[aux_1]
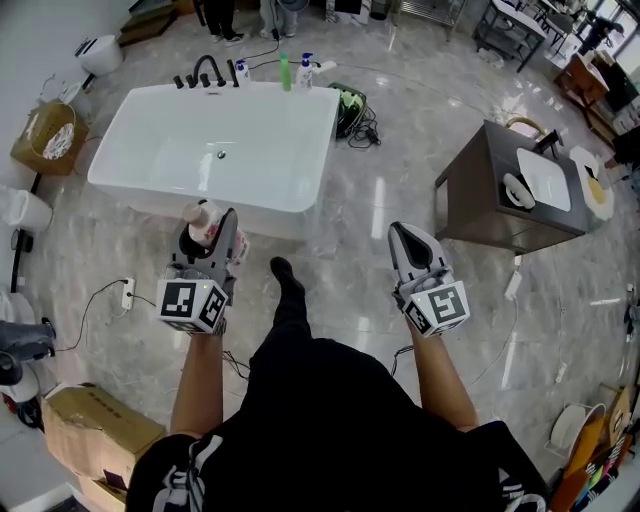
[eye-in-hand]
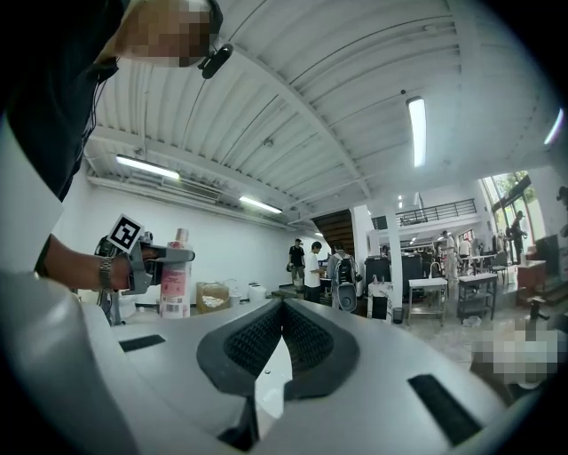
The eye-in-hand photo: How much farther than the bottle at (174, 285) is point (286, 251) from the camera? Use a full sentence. Subtracting the depth of the bottle at (174, 285) from that of point (286, 251) gives 4.97 m.
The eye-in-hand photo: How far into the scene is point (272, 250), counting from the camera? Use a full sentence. The distance from the camera to point (272, 250) is 4.71 m.
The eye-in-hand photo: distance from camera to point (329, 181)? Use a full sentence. Point (329, 181) is at a depth of 2.68 m.
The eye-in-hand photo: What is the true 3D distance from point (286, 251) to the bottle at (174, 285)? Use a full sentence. The estimated distance from the bottle at (174, 285) to point (286, 251) is 5.04 m.
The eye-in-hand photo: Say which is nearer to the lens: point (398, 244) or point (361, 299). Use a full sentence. Looking at point (398, 244) and point (361, 299), the camera sits closer to point (398, 244).
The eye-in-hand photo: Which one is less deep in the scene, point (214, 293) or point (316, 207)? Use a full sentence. In the comparison between point (214, 293) and point (316, 207), the closer to the camera is point (214, 293).
